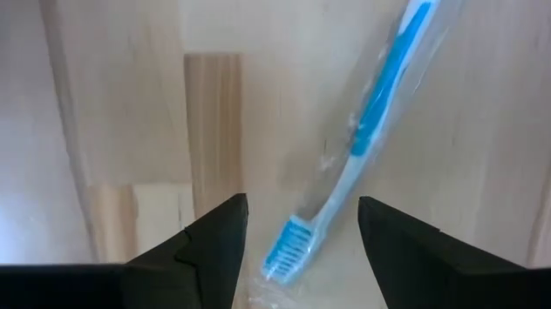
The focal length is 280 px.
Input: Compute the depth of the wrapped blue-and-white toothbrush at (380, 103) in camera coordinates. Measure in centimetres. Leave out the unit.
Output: 10.9
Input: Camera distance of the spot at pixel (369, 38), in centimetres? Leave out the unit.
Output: 11.0
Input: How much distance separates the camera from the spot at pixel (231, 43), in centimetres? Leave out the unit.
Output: 10.8
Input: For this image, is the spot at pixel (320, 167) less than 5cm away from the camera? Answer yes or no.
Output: no
